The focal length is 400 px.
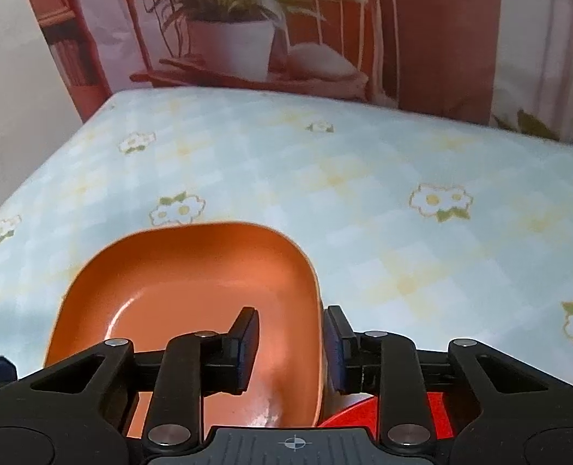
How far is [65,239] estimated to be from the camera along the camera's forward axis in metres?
0.316

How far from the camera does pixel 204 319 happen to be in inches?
7.61

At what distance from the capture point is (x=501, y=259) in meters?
0.233

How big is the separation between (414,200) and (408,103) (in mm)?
215

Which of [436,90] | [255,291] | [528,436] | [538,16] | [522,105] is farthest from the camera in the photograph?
[436,90]

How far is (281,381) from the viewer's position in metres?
0.158

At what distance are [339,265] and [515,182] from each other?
0.516ft

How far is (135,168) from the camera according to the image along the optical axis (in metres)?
0.370

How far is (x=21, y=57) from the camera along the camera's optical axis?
783 mm

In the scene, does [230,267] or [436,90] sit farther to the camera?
[436,90]

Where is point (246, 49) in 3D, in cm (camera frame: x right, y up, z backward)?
(-5.2, 23.6, -48.5)

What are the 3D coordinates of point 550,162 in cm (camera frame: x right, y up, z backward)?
(22.4, 5.8, -28.8)

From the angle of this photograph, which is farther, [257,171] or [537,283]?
[257,171]

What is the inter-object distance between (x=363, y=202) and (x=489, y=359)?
0.705 feet

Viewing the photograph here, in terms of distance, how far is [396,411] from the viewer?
6.4 centimetres

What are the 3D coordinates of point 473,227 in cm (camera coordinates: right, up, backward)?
(12.6, 0.3, -25.5)

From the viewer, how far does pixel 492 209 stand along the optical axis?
0.862 feet

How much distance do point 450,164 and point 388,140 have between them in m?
0.060

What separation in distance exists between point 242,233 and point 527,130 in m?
0.357

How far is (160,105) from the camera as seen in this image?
46.2cm

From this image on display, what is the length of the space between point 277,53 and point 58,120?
0.764 m

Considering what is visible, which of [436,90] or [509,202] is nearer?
[509,202]

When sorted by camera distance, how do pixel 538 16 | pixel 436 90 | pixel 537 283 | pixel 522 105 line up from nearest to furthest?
1. pixel 537 283
2. pixel 538 16
3. pixel 522 105
4. pixel 436 90
